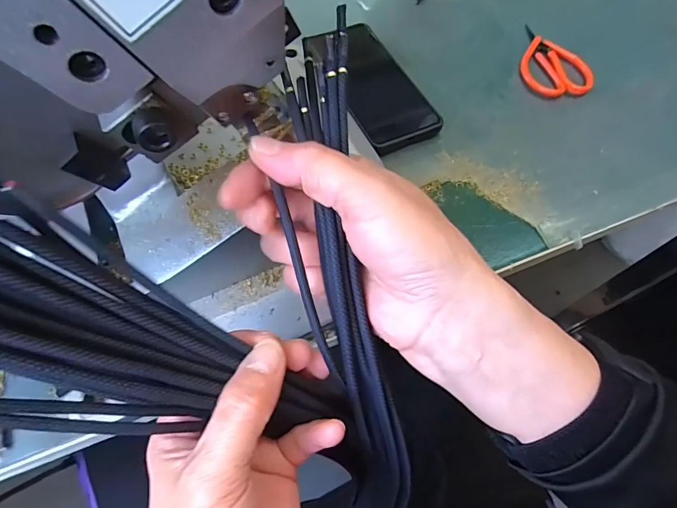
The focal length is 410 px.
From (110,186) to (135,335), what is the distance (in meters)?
0.076

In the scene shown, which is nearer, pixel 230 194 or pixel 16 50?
pixel 16 50

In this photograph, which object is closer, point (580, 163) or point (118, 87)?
point (118, 87)

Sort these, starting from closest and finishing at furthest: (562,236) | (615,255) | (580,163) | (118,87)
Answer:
1. (118,87)
2. (562,236)
3. (580,163)
4. (615,255)

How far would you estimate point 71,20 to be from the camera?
113mm

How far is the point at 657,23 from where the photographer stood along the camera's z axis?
0.459 meters

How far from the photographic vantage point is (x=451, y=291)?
0.523ft

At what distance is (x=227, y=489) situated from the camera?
5.55 inches

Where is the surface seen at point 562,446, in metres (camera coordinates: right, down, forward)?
(0.099, 0.085, 0.182)

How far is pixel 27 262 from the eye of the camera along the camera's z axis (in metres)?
0.122

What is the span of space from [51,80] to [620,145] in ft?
1.475

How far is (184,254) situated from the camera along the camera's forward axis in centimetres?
23.7

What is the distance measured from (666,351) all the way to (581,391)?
457 mm

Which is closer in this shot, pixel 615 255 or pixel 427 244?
pixel 427 244

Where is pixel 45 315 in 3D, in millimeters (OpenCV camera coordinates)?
(-90, 19, 125)

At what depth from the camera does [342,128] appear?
0.175 metres

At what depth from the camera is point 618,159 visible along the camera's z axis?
38.6 centimetres

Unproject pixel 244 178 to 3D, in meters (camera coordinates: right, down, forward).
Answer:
(-0.038, -0.030, 0.165)

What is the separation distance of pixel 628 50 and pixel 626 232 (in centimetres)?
90.5

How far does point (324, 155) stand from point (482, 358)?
10.5 centimetres

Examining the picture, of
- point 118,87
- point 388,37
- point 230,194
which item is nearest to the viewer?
point 118,87

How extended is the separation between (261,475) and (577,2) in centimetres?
59.4

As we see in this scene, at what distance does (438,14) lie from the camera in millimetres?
484
